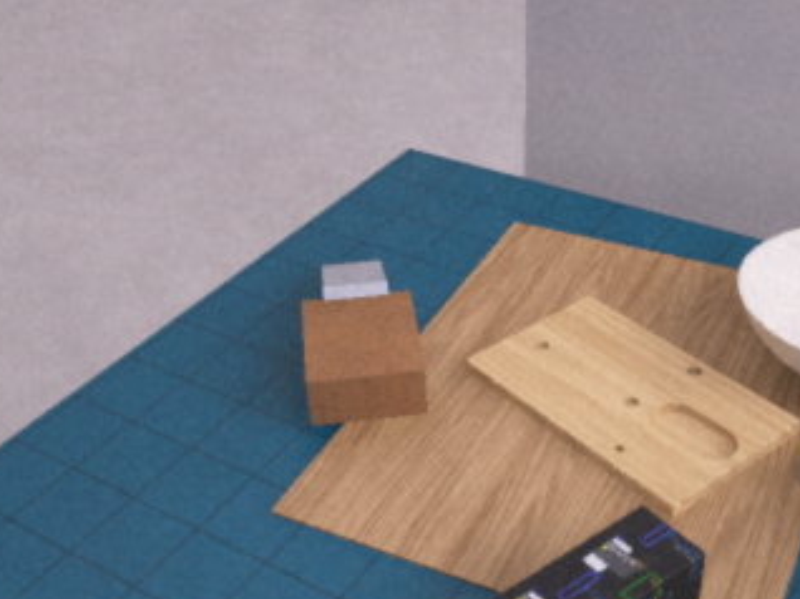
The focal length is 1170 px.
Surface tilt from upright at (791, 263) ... 31 deg
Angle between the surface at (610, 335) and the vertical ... 90 deg
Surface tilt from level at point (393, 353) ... 0 deg
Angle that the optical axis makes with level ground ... 34 deg
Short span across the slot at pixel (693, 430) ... 34mm
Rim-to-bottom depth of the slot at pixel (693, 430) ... 8mm
